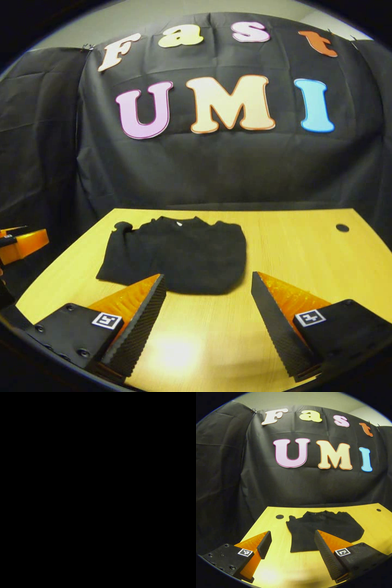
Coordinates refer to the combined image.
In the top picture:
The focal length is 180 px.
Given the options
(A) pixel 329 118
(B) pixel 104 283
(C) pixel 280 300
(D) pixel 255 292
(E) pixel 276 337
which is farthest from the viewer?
(A) pixel 329 118

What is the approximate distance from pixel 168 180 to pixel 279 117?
0.594 metres

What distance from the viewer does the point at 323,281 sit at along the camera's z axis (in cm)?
27.6

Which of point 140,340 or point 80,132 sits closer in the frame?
point 140,340

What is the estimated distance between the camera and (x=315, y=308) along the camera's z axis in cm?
6.5

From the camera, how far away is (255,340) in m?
0.188

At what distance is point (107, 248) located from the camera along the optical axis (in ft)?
1.571

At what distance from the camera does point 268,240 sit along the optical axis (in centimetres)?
46.7

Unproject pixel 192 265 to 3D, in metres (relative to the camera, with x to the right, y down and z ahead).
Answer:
(-0.009, 0.181, 0.384)

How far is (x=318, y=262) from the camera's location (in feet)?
1.119

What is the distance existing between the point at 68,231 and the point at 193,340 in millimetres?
1006

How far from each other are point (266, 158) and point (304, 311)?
739mm

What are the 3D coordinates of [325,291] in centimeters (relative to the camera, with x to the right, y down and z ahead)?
(27.2, 21.9, 24.9)

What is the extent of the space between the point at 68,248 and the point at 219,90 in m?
0.913

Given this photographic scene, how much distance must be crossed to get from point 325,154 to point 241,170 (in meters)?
0.415

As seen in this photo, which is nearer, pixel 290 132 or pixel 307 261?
pixel 307 261

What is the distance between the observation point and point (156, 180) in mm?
846

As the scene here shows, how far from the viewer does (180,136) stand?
75.0 centimetres

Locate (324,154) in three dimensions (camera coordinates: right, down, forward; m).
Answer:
(0.578, -0.235, 0.645)

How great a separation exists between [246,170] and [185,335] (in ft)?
2.321

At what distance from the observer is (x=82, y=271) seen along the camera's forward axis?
38.3 centimetres

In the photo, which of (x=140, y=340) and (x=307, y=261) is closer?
(x=140, y=340)

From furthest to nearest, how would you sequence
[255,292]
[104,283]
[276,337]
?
[104,283]
[255,292]
[276,337]
